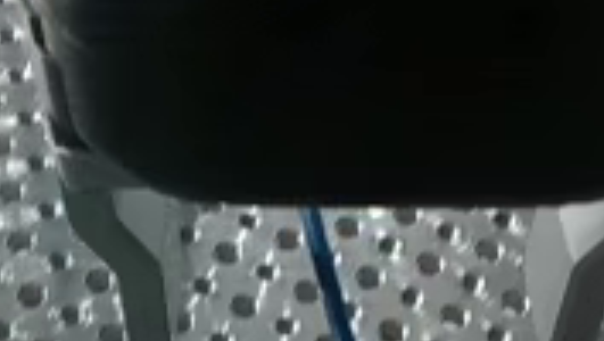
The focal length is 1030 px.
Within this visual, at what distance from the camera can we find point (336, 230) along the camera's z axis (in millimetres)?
328

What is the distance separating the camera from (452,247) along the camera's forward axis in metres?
0.326

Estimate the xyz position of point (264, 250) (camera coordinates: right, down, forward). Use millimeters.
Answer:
(-12, 25, 320)

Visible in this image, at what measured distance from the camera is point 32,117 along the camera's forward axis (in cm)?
34.9

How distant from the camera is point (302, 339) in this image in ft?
0.984

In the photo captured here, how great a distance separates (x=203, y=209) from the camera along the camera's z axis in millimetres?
328

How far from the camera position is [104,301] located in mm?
304

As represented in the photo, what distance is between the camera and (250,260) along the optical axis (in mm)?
317

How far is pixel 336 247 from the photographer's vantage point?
32.4 cm

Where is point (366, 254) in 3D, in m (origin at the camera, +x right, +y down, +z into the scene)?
(0.020, 0.026, 0.322)

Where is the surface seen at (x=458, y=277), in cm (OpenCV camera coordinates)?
(4.8, 3.3, 31.8)

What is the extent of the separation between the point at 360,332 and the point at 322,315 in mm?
13

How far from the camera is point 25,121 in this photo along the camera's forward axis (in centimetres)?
34.9
